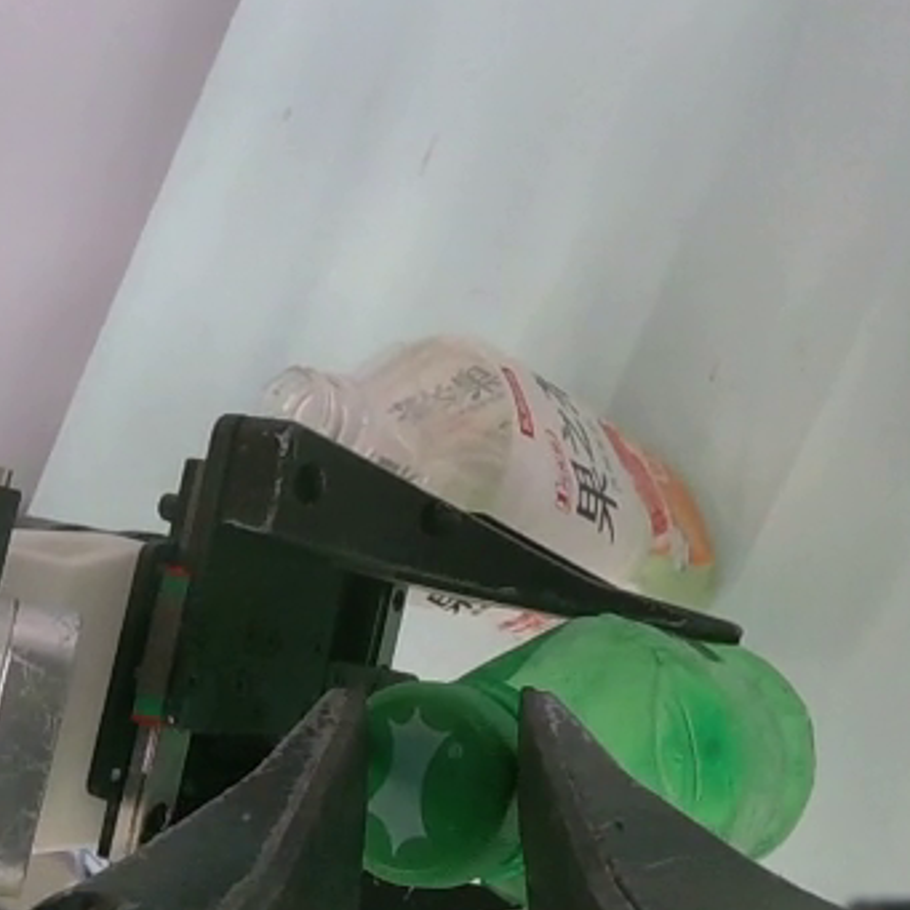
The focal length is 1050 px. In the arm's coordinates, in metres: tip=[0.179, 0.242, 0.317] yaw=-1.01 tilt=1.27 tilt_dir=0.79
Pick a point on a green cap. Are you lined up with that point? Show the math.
Green cap: pixel (441, 740)
Spot straight below the gripper: (460, 716)
Gap right in the picture ≈ -0.003 m
Gap up in the picture ≈ -0.004 m
Picture right, in the arm's axes = (cos(yaw), sin(yaw)) = (cos(-1.01), sin(-1.01)) = (0.532, -0.847)
Picture up, in the arm's axes = (-sin(yaw), cos(yaw)) = (0.847, 0.532)
Move = gap right * picture right + gap up * picture up = -0.003 * (0.532, -0.847) + (-0.004) * (0.847, 0.532) = (-0.005, 0.000) m
Goal = tip + move = (0.179, 0.242) + (-0.005, 0.000) = (0.174, 0.242) m
Distance to move = sqrt((-0.005)^2 + 0.000^2) = 0.005 m
Lined up (within 0.02 m)? 0.005 < 0.02, so yes
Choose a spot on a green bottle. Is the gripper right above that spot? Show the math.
Green bottle: pixel (695, 719)
Spot straight below the gripper: (460, 716)
Gap right in the picture ≈ 0.008 m
Gap up in the picture ≈ 0.008 m
Picture right, in the arm's axes = (cos(yaw), sin(yaw)) = (cos(-1.01), sin(-1.01)) = (0.532, -0.847)
Picture up, in the arm's axes = (-sin(yaw), cos(yaw)) = (0.847, 0.532)
Move = gap right * picture right + gap up * picture up = 0.008 * (0.532, -0.847) + 0.008 * (0.847, 0.532) = (0.011, -0.003) m
Goal = tip + move = (0.179, 0.242) + (0.011, -0.003) = (0.190, 0.239) m
Distance to move = sqrt(0.011^2 + (-0.003)^2) = 0.011 m
Lined up (within 0.02 m)? 0.011 < 0.02, so yes
